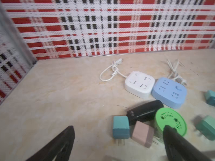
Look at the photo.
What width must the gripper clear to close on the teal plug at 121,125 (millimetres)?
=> 41 millimetres
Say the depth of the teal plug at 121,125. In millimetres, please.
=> 225 millimetres
